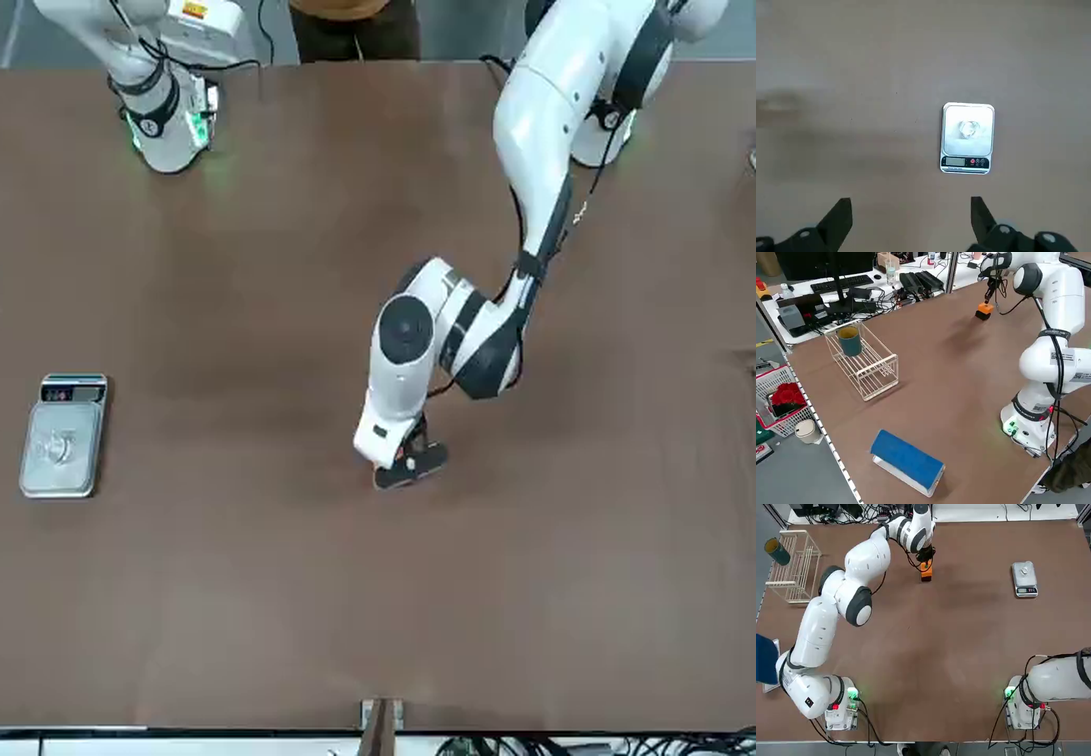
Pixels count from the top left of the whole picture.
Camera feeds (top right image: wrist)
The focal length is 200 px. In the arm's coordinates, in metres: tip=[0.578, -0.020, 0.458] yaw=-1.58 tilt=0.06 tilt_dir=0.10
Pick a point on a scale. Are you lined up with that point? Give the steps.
Scale: at (967, 150)
Going straight down, the gripper lands at: (922, 137)
Gap right in the image ≈ 0.126 m
Gap up in the image ≈ -0.035 m
Image right, in the arm's axes = (cos(yaw), sin(yaw)) = (cos(-1.58), sin(-1.58)) = (-0.009, -1.000)
Image up, in the arm's axes = (-sin(yaw), cos(yaw)) = (1.000, -0.009)
Move = gap right × image right + gap up × image up = 0.126 × (-0.009, -1.000) + (-0.035) × (1.000, -0.009) = (-0.036, -0.126) m
New position = tip + move = (0.578, -0.020) + (-0.036, -0.126) = (0.542, -0.146) m
Length of the move = √((-0.036)² + (-0.126)²) = 0.131 m
Lined up (within 0.02 m)? 0.131 ≥ 0.02, so no
